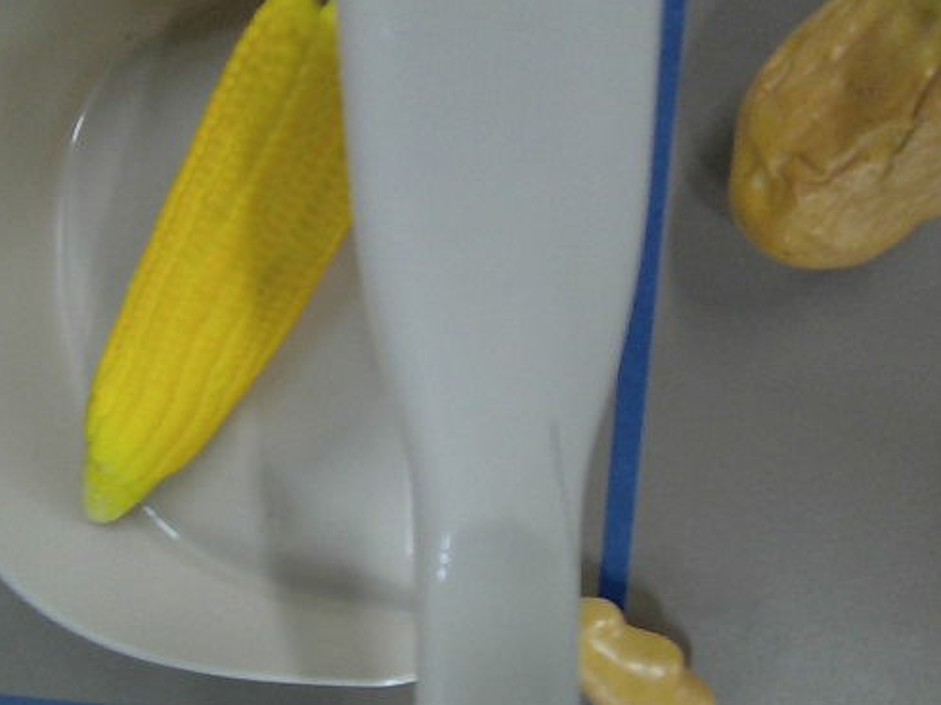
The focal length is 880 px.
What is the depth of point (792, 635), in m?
0.320
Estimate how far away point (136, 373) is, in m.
0.267
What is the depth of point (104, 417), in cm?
27.3
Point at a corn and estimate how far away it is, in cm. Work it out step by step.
Pixel: (253, 220)
Endpoints: (154, 233), (304, 301)
Apparent span = √((304 - 154)² + (301 - 233)²) = 165 px
Actual span ≈ 4.7 cm
Depth = focal length × actual span / apparent span = 880 × 4.7 / 165 = 25.1 cm
